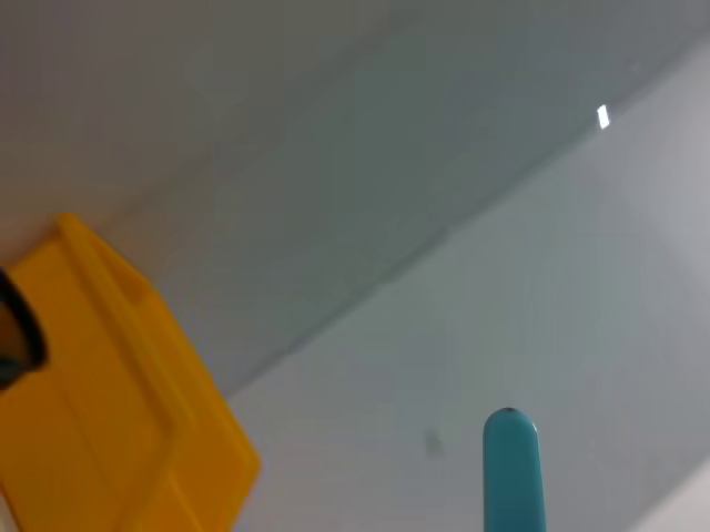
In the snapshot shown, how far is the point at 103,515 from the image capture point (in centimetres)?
37.9

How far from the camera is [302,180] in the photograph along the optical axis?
603 millimetres

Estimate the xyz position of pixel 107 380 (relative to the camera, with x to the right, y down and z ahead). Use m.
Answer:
(-0.145, 0.068, 0.411)

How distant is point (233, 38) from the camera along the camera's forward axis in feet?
1.453

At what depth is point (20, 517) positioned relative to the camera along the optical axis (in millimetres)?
392

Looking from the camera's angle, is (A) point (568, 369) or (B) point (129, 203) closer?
(B) point (129, 203)

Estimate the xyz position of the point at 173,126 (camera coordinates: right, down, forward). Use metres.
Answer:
(-0.119, -0.098, 0.466)

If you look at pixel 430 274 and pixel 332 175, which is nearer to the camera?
pixel 332 175

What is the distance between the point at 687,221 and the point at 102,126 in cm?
72.8

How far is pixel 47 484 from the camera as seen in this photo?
1.296ft

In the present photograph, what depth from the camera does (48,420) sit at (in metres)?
0.410

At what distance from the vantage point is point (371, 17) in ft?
1.662

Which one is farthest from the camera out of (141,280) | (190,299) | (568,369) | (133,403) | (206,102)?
(568,369)

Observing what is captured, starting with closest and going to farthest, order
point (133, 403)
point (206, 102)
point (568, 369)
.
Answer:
point (133, 403), point (206, 102), point (568, 369)

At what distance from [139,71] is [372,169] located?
0.286m

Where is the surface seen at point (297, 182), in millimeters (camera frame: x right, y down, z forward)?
(-44, -78, 601)

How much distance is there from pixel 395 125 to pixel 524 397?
37.4 centimetres

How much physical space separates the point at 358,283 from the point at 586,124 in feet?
1.191

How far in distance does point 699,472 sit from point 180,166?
665 millimetres

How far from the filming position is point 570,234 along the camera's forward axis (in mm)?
873

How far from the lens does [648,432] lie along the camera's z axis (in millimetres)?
777

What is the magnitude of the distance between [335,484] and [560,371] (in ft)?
0.980
